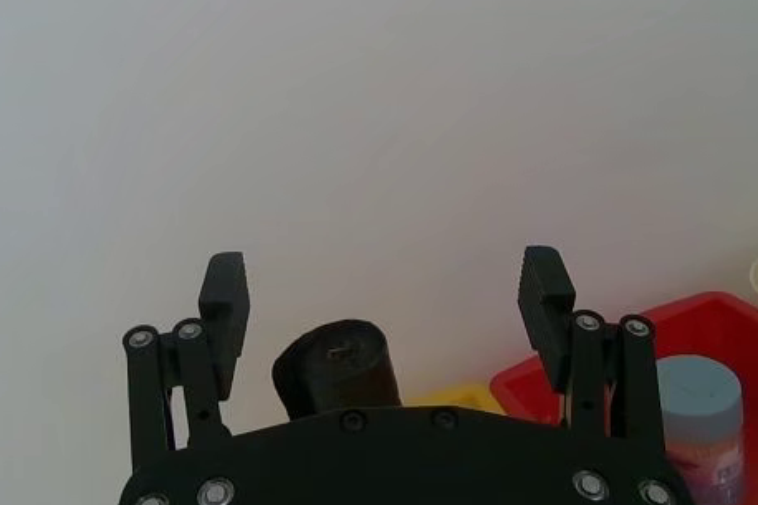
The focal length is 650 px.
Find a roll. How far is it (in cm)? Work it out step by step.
Position in the image: (336, 368)
Opposite edges: (271, 376), (390, 360)
Size in the image = √((390 - 271)² + (376 - 360)²) = 120 px
True size ≈ 5.7 cm
Depth = focal length · true size / size in the image = 650 · 5.7 / 120 = 30.9 cm
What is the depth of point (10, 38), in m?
0.32
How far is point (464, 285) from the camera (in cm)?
43.6
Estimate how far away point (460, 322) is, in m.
0.44
